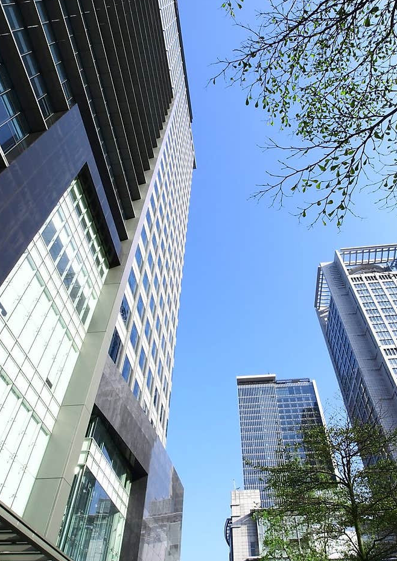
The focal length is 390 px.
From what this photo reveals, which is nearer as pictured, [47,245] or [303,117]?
[303,117]

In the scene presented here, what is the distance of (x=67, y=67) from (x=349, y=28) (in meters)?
17.5

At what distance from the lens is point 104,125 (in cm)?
2453

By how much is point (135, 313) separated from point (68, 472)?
14.0 metres

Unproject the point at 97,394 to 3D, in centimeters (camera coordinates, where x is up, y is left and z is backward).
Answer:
(-531, 470, -1843)

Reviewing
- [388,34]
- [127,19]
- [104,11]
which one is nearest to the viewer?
[388,34]

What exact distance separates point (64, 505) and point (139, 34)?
36489 mm

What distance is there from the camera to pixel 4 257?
13074mm

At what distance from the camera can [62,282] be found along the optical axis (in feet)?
58.9

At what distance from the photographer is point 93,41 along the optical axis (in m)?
24.4

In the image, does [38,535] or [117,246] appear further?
[117,246]

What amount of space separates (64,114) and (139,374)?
17.3 meters

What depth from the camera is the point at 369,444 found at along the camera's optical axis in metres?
15.7

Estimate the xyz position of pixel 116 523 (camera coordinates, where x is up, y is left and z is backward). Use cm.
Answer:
(-1319, 445, -2122)

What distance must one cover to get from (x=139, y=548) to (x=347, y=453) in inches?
528

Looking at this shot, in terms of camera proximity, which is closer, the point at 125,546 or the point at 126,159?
the point at 125,546

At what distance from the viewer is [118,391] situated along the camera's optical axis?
69.8ft

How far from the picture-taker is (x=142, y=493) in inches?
916

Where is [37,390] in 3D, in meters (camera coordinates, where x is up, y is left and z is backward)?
(-4.23, 6.16, -15.25)

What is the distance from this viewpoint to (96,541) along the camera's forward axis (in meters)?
18.4

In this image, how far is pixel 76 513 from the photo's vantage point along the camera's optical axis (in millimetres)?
16423

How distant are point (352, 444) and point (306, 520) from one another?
339 cm

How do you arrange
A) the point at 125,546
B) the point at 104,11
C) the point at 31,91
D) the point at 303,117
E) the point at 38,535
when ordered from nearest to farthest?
1. the point at 303,117
2. the point at 38,535
3. the point at 31,91
4. the point at 125,546
5. the point at 104,11
